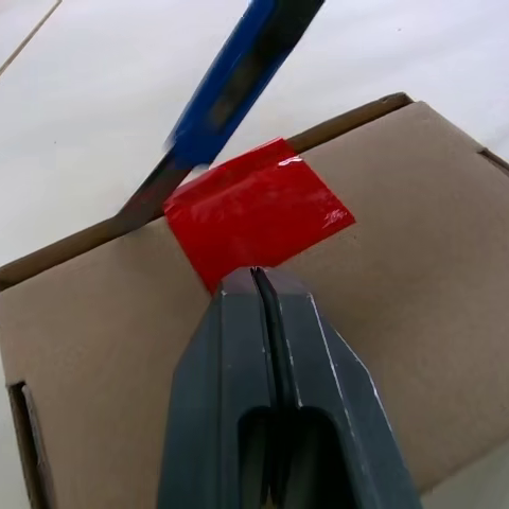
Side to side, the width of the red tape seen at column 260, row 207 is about 5 cm.
